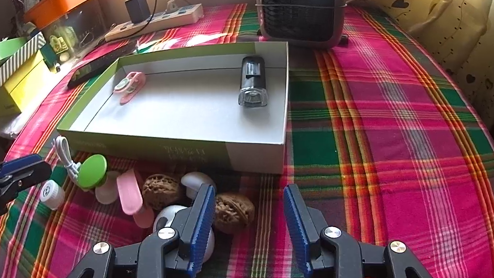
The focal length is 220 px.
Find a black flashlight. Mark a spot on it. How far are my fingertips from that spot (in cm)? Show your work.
Where the fingertips would meet: pixel (248, 195), depth ≈ 12.9 cm
Black flashlight: pixel (253, 83), depth ≈ 20.7 cm
Ahead = object depth − fingertip depth = 20.7 − 12.9 = 7.8 cm
Right of the fingertips ≈ 0.5 cm
Down from the fingertips ≈ -8.4 cm
Total distance = √(ahead² + right² + down²) = √(7.8² + 0.5² + (-8.4)²) = 11.5 cm
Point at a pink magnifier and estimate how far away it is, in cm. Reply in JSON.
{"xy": [130, 86], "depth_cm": 24.9}
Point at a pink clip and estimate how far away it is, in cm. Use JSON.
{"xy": [129, 192], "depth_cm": 14.1}
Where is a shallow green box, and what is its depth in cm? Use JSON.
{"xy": [176, 146], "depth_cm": 15.8}
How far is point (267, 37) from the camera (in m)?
0.290
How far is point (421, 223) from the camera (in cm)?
11.6
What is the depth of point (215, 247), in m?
0.133
